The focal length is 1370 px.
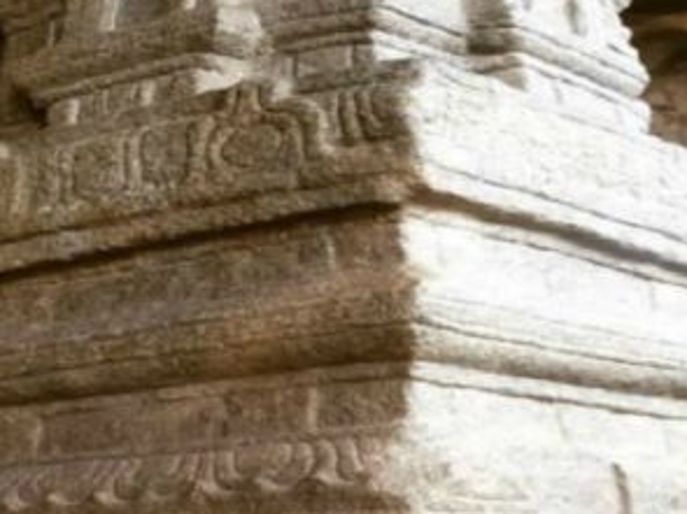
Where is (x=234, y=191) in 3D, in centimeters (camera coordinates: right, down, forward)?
(-16, -9, 196)

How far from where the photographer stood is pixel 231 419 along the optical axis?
187 centimetres

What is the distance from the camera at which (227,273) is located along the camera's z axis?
199 cm

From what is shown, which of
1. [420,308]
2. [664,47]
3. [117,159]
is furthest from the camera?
[664,47]

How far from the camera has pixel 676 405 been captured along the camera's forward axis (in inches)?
86.1

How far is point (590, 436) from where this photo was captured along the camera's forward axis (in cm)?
198

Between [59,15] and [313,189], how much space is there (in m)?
0.87

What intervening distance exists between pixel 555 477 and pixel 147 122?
33.2 inches

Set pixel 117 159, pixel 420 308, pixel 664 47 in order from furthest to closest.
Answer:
pixel 664 47 > pixel 117 159 > pixel 420 308

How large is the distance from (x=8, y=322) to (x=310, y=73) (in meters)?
0.64

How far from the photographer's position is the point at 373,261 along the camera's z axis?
1847mm

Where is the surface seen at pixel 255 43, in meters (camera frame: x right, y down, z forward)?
(-0.15, -0.35, 2.22)

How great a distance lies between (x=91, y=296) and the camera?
7.01ft

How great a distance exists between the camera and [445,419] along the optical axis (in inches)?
68.9

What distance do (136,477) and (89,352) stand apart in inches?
9.3

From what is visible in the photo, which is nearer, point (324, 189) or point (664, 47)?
point (324, 189)

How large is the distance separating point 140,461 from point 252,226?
368mm

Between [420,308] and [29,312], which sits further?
[29,312]

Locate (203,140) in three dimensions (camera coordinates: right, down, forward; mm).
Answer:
(-209, -174, 2029)

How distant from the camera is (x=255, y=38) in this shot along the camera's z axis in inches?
87.6

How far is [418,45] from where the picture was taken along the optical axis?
7.11ft

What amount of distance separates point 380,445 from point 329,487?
80 millimetres

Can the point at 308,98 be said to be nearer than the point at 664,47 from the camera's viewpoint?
Yes
